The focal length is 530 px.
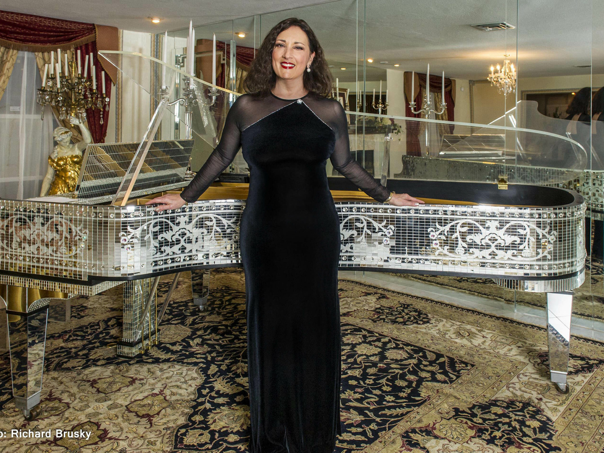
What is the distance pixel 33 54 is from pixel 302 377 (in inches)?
192

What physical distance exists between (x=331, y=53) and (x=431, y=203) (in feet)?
8.70

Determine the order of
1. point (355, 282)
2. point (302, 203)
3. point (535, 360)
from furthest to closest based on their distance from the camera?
1. point (355, 282)
2. point (535, 360)
3. point (302, 203)

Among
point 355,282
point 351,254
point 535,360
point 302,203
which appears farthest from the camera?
point 355,282

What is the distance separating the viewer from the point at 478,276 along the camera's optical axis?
224 cm

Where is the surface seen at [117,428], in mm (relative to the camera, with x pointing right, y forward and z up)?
(-773, 2269, -848)

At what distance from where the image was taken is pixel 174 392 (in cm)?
261

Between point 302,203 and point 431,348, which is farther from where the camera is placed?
point 431,348

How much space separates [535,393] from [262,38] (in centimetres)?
407

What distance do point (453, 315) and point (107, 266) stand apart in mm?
2562

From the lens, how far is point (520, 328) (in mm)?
3542

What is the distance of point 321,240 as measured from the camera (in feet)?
6.37

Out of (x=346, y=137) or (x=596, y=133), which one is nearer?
(x=346, y=137)

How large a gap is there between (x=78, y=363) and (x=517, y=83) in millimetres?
3277

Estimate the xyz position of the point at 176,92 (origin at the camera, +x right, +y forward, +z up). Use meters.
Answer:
(-0.60, 2.59, 0.65)

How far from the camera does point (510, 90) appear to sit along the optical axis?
145 inches

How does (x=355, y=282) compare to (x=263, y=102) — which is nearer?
(x=263, y=102)

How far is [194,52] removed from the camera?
589cm

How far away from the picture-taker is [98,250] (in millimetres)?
2095

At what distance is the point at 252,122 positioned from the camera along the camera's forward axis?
1940mm

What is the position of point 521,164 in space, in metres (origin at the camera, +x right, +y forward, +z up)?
(1.50, 3.60, 0.42)

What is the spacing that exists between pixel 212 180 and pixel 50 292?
0.84 meters

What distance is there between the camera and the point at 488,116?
384cm
